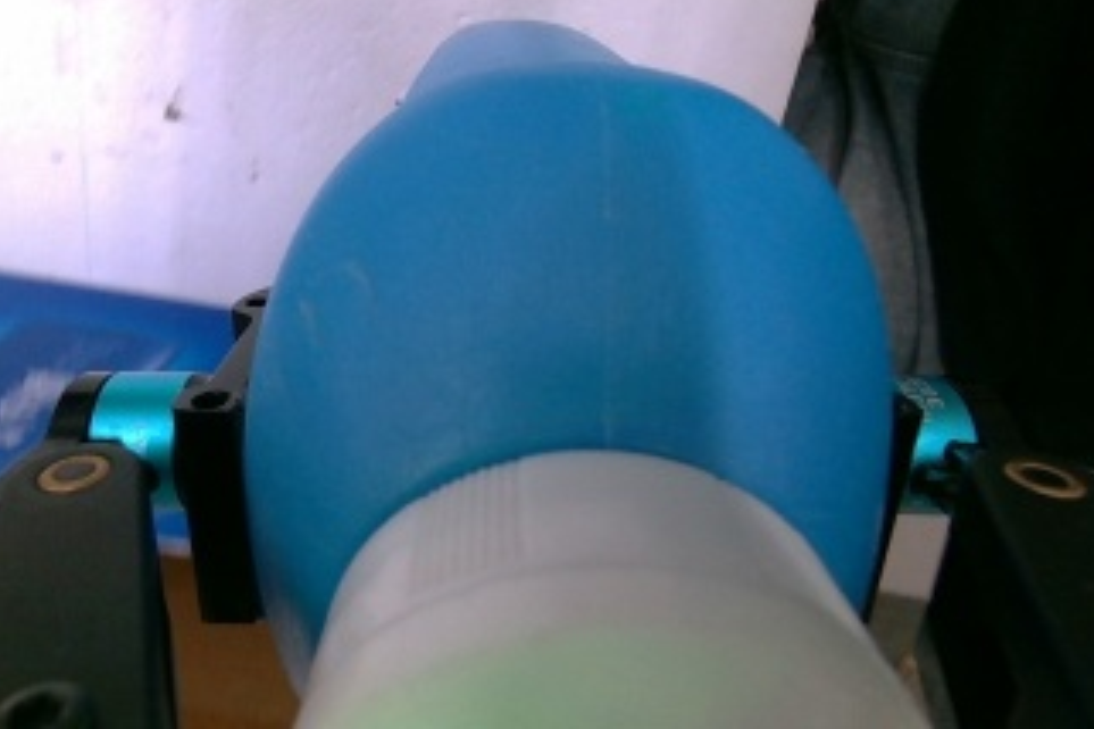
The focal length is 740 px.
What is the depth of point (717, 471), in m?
0.073
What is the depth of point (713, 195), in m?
0.078
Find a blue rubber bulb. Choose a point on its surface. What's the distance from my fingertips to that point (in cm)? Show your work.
Where the fingertips would meet: at (509, 369), depth ~ 11.4 cm
Blue rubber bulb: at (574, 277), depth ~ 7.5 cm
Forward = object depth - fingertip depth = 7.5 - 11.4 = -3.9 cm
Right of the fingertips ~ 0.3 cm
Down from the fingertips ~ -1.2 cm
Total distance = sqrt(forward**2 + right**2 + down**2) = sqrt((-3.9)**2 + 0.3**2 + (-1.2)**2) = 4.1 cm
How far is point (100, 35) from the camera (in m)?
0.303
